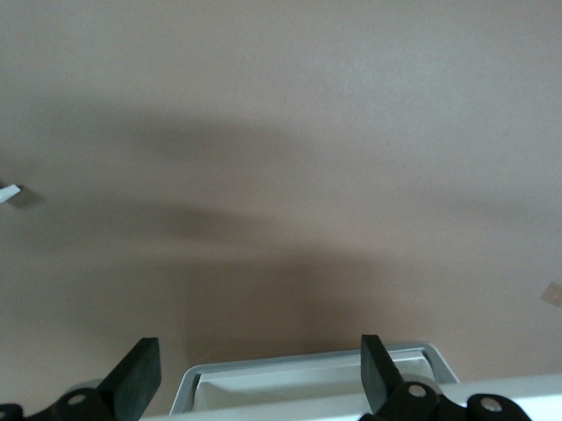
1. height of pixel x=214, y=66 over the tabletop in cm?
0.0 cm.
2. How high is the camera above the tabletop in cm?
31.7 cm.
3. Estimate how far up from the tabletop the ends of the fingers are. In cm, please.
17.9 cm.
